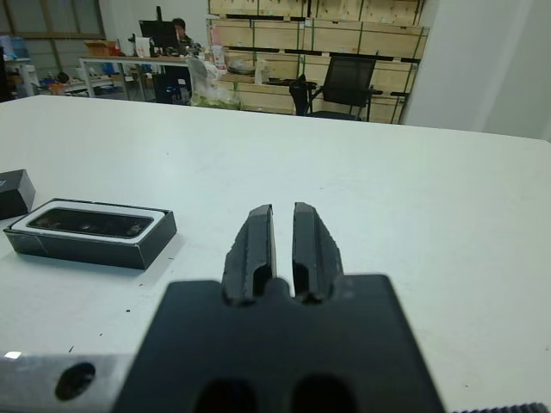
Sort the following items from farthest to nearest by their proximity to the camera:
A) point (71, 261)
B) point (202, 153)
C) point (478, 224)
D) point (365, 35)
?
point (365, 35), point (202, 153), point (478, 224), point (71, 261)

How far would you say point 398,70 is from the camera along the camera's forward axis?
224.3 cm

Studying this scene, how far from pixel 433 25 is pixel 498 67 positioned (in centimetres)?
58.9

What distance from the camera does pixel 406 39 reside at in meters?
2.123

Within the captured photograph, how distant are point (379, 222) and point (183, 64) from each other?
3.235 metres

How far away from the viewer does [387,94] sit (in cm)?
234.2

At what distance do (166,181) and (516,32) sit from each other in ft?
7.774

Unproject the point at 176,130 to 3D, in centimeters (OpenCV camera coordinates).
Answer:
(-20.4, -17.1, 48.1)

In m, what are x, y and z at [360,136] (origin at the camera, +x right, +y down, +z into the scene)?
(0.155, -0.173, 0.524)

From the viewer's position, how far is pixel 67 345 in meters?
0.131

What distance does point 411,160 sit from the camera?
0.415 meters

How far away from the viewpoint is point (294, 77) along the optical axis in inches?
98.30

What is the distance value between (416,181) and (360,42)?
95.52 inches

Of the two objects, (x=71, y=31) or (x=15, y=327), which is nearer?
(x=15, y=327)

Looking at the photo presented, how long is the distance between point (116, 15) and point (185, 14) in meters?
1.223

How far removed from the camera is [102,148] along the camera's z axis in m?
0.384

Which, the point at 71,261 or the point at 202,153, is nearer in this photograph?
the point at 71,261

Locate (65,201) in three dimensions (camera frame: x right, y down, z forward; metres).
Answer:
(-0.183, -0.016, 0.211)

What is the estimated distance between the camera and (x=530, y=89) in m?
1.615

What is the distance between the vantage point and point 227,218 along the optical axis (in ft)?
0.792

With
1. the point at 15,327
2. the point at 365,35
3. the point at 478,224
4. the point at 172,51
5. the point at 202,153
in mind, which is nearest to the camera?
the point at 15,327

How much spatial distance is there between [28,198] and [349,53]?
2.605m
